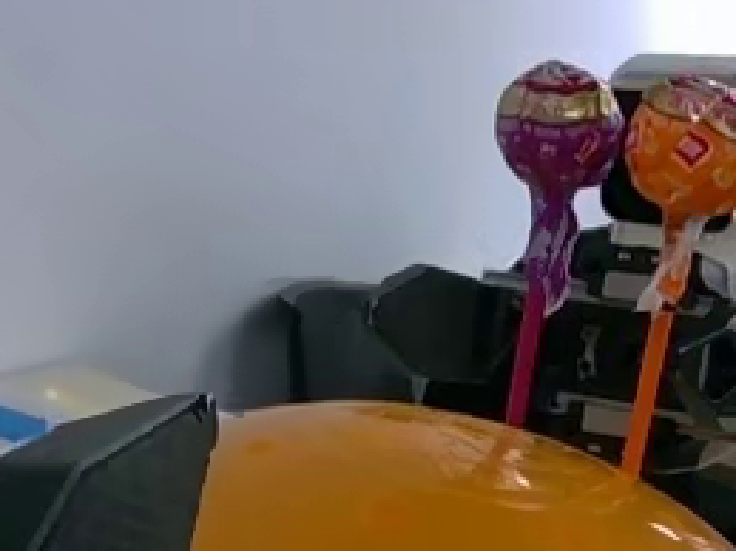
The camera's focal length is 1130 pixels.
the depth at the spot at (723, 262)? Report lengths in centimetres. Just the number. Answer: 30.0
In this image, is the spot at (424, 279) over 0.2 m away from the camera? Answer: Yes
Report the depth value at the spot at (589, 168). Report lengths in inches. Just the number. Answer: 9.0
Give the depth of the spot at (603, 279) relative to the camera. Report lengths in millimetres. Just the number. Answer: 304
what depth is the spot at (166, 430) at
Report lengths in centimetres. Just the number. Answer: 9.2
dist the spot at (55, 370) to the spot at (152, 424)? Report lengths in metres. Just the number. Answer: 0.931
